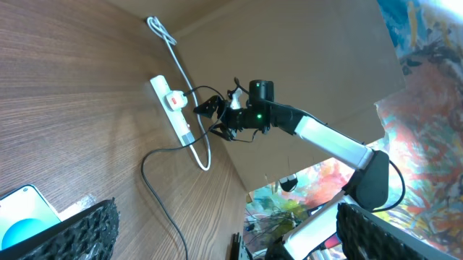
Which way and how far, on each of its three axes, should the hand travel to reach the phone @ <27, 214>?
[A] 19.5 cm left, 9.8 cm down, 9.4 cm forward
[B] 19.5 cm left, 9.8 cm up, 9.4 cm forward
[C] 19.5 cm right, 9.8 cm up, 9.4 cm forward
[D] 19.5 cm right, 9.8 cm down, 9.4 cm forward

[A]

